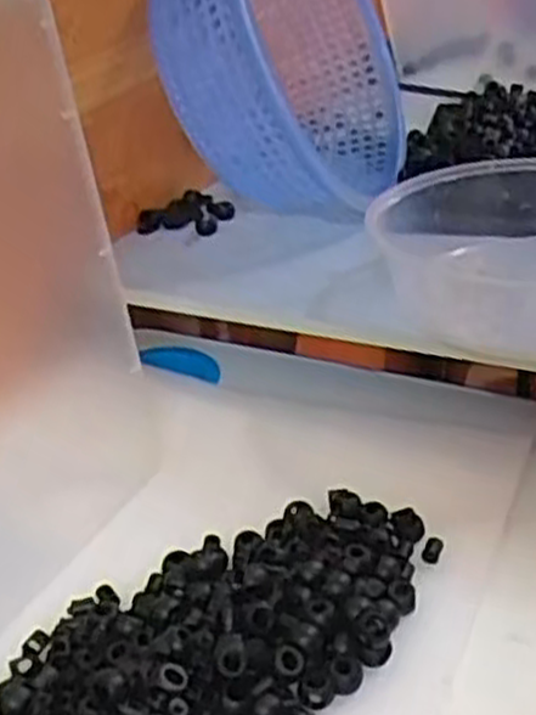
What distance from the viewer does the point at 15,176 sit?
21.27 inches

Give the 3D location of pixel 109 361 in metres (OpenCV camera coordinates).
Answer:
(-0.096, 0.003, 0.591)

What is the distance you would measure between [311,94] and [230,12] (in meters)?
0.29

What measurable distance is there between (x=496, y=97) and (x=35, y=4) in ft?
2.05

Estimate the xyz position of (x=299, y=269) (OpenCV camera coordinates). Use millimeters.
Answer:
(24, -65, 711)

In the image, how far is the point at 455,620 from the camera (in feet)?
1.58

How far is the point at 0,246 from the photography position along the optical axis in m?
0.57

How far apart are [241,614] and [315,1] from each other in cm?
65.9

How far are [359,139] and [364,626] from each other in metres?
0.58

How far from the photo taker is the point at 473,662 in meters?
0.46

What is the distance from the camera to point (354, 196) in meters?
0.77

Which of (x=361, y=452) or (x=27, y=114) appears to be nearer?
(x=27, y=114)

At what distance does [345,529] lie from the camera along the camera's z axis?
1.726ft

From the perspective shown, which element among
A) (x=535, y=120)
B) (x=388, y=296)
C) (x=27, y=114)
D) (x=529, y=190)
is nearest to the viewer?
(x=27, y=114)

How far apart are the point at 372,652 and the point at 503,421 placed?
236 mm

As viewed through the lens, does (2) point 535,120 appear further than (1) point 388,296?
Yes

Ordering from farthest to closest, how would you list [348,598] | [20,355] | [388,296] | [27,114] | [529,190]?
1. [529,190]
2. [388,296]
3. [20,355]
4. [27,114]
5. [348,598]

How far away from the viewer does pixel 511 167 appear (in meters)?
0.74

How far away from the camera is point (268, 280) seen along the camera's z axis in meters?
0.70

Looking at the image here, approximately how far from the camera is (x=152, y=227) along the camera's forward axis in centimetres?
81.8

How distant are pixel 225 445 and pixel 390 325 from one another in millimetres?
138

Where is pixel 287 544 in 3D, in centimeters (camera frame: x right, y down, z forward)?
(1.1, 10.2, 51.8)
